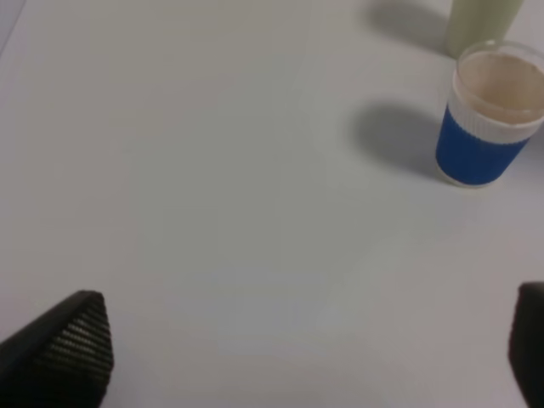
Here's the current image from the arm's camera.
depth of point (x=237, y=318)
Roughly 354 mm from the viewpoint.
Compute the norm of the vector from point (x=150, y=382) to point (x=369, y=135).
Best guess: 261 mm.
What is the distance between the camera and point (x=369, y=135)?
The camera is 444 mm from point (x=369, y=135).
How much farther off is point (x=476, y=215) than point (x=253, y=388)?
Looks like 70 mm.
Tell me if point (x=150, y=382) is beyond 150 mm from the camera.
yes
Camera-to-point (x=427, y=31) range?
518 mm from the camera.
